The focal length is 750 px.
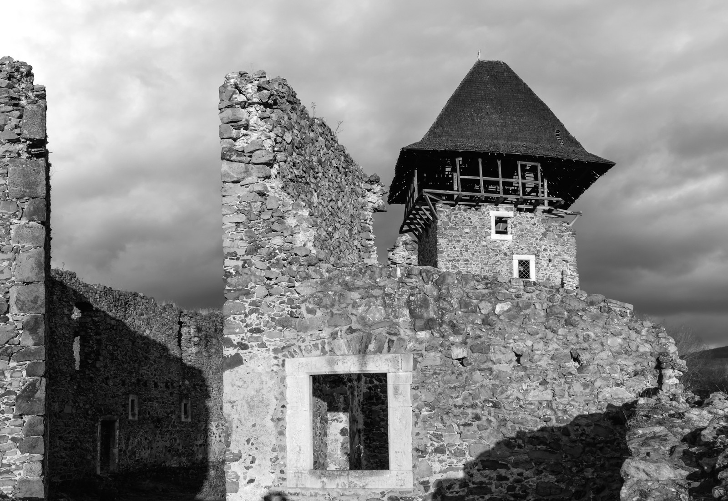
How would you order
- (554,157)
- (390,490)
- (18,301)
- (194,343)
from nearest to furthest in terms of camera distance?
(390,490) → (18,301) → (194,343) → (554,157)

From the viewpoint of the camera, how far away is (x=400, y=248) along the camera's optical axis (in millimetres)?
23703

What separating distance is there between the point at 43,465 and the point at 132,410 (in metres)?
9.46

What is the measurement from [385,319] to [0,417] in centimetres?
491

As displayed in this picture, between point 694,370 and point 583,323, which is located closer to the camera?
point 583,323

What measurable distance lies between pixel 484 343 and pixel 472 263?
715 inches

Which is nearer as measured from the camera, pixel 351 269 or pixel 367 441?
pixel 351 269

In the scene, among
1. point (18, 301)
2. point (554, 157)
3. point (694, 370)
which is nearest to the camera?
point (18, 301)

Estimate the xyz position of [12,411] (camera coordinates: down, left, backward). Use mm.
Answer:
(1958, 4284, -9117)

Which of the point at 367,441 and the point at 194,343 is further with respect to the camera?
the point at 194,343

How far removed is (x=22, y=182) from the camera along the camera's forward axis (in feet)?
31.7

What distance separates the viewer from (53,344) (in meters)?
15.4

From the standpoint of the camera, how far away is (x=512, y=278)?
855cm

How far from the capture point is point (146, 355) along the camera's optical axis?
63.1 feet

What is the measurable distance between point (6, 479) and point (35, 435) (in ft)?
1.94

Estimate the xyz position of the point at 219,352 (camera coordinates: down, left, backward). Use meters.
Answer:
(3.16, 4.49, -23.14)

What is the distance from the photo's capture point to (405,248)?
2427 cm

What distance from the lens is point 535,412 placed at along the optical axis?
311 inches

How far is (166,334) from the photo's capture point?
67.1ft

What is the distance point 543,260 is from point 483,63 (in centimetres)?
888

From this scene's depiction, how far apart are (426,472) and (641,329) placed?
2843 mm

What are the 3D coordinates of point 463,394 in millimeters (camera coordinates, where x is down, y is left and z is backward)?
(1541, -1069, -7992)

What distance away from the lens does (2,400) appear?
9.14 m
